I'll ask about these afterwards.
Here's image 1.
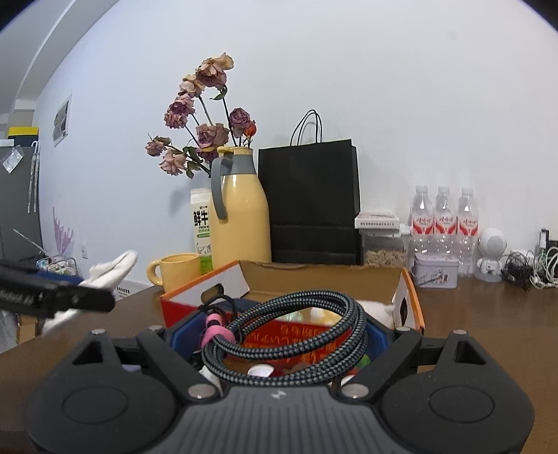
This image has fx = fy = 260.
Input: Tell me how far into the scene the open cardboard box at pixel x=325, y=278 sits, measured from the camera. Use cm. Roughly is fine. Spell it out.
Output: forty-seven centimetres
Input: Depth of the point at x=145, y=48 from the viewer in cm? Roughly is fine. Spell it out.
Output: ninety-three centimetres
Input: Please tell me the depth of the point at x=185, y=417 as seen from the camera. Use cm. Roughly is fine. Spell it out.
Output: four centimetres
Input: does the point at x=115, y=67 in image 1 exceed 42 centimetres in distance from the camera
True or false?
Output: true
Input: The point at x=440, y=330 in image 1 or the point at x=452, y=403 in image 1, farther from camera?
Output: the point at x=440, y=330 in image 1
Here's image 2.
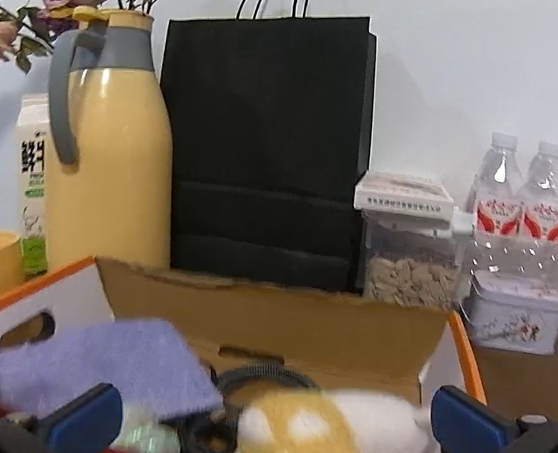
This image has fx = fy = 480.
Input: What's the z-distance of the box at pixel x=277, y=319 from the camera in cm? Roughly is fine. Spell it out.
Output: thirty-nine centimetres
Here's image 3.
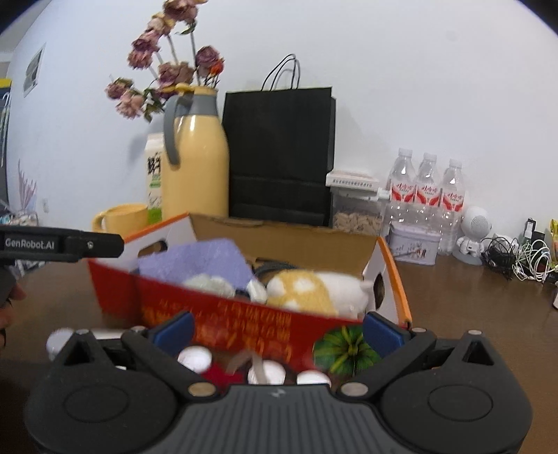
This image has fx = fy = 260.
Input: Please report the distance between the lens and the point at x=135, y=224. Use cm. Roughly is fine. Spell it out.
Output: forty-three centimetres
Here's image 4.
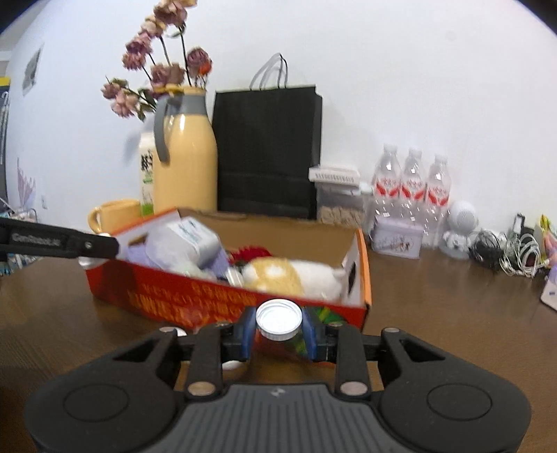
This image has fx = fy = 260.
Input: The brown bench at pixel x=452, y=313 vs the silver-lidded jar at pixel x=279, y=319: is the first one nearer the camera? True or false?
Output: false
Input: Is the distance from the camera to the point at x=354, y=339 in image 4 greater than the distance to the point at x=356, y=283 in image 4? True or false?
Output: false
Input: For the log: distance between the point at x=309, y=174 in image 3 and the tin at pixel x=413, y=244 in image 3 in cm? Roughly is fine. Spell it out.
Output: twenty-five centimetres
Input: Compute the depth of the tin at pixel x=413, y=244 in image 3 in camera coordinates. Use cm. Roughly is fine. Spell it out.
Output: forty-six centimetres
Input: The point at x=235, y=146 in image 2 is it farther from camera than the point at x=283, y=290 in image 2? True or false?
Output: true
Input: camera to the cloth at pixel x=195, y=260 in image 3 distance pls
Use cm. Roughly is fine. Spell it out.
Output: thirty-two centimetres
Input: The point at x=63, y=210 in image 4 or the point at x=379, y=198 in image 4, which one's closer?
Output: the point at x=379, y=198 in image 4
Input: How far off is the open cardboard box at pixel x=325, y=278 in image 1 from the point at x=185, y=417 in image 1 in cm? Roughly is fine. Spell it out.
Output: forty-five centimetres
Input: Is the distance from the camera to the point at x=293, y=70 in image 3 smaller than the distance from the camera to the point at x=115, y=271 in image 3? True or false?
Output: false
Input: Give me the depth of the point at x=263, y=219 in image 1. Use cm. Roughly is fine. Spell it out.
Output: fifty-seven centimetres
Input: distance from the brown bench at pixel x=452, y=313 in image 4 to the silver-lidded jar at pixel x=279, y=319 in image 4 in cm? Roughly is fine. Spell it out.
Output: thirty centimetres
